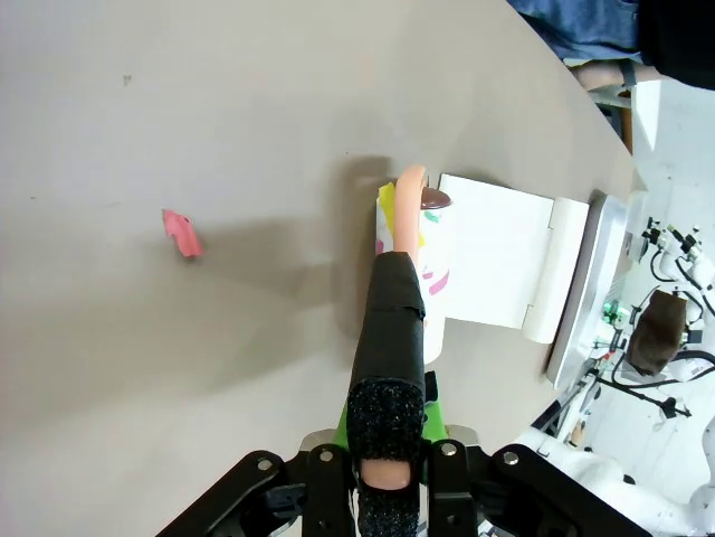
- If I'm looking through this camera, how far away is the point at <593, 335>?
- 85.8 cm
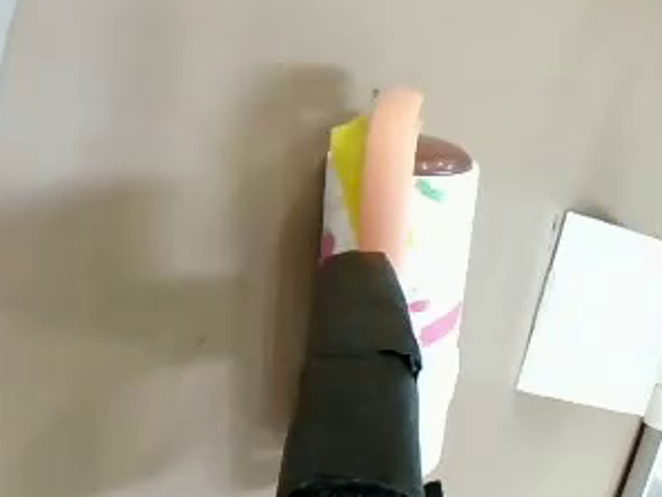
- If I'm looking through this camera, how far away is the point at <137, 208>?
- 19.1 cm
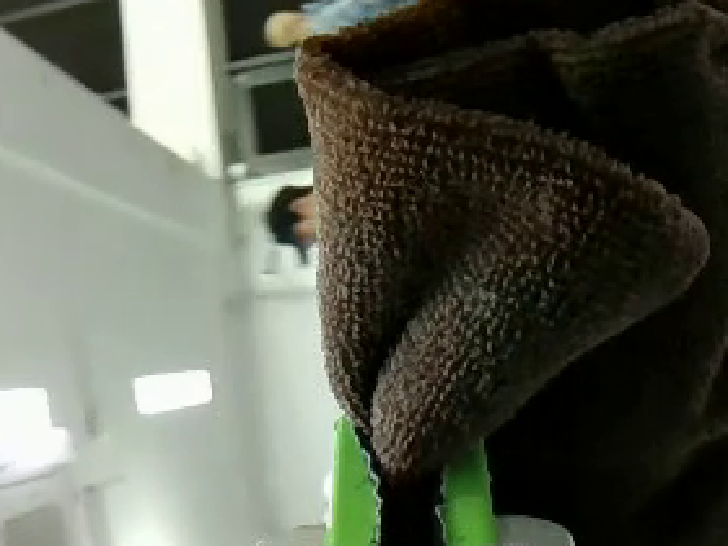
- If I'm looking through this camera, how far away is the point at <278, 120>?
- 584.3 cm
